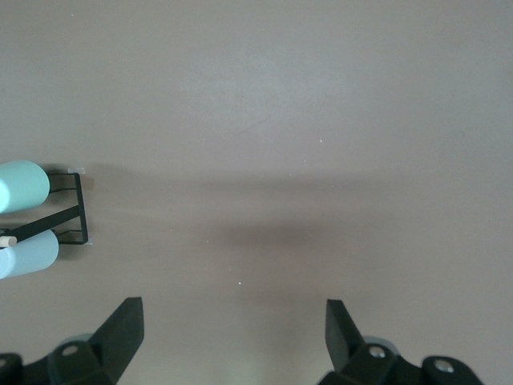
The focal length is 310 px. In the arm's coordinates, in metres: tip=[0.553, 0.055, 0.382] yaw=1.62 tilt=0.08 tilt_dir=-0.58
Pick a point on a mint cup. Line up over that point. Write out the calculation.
Mint cup: at (22, 186)
Spot straight below the gripper: (259, 188)
Offset right in the image ≈ -0.320 m
Offset up in the image ≈ 0.028 m
Image right, in the arm's axes = (cos(yaw), sin(yaw)) = (cos(1.62), sin(1.62)) = (-0.049, 0.999)
Image up, in the arm's axes = (-sin(yaw), cos(yaw)) = (-0.999, -0.049)
Move = offset right × image right + offset up × image up = -0.320 × (-0.049, 0.999) + 0.028 × (-0.999, -0.049) = (-0.012, -0.321) m
Target = tip + move = (0.553, 0.055) + (-0.012, -0.321) = (0.541, -0.266) m
Distance to move = √((-0.012)² + (-0.321)²) = 0.321 m
Lined up before moving (within 0.02 m)? 0.321 ≥ 0.02, so no
